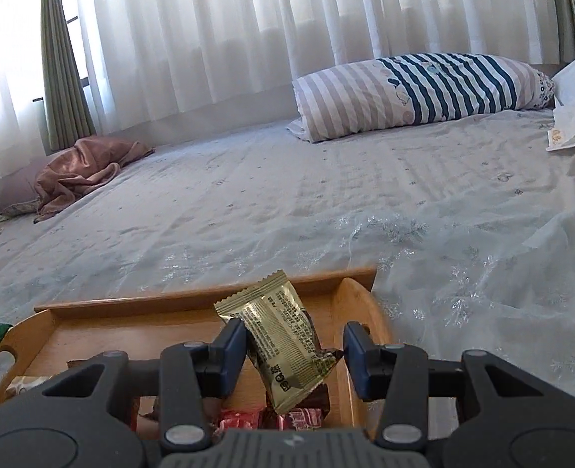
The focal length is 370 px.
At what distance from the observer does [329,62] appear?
1403mm

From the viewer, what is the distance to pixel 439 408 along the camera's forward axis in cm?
16.7

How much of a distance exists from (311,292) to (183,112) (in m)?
1.448

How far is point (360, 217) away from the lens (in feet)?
1.314

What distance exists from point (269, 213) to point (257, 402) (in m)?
0.364

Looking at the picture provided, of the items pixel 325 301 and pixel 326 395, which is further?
pixel 325 301

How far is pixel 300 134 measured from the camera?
42.45 inches

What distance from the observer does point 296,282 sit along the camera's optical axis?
32.2 centimetres

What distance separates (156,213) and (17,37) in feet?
4.332

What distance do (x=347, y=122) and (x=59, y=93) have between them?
4.172ft

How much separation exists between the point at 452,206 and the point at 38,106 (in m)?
1.664

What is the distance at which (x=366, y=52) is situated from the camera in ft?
4.480

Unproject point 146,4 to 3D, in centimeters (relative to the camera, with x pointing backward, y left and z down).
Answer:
(-134.3, 63.0, -101.7)

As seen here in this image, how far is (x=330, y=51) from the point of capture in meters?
1.385

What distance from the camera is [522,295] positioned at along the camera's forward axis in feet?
0.791

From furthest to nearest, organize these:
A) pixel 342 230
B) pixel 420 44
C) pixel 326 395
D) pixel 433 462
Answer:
pixel 420 44
pixel 342 230
pixel 326 395
pixel 433 462

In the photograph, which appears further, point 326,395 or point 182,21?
point 182,21

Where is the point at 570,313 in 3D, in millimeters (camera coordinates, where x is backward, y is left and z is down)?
(-213, -210, 58)

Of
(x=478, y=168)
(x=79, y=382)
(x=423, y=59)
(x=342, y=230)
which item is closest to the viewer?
(x=79, y=382)

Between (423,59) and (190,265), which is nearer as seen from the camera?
(190,265)

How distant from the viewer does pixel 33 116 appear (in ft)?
4.139

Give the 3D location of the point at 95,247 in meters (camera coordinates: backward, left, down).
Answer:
(-0.585, 0.333, 0.022)

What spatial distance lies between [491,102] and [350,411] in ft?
3.710
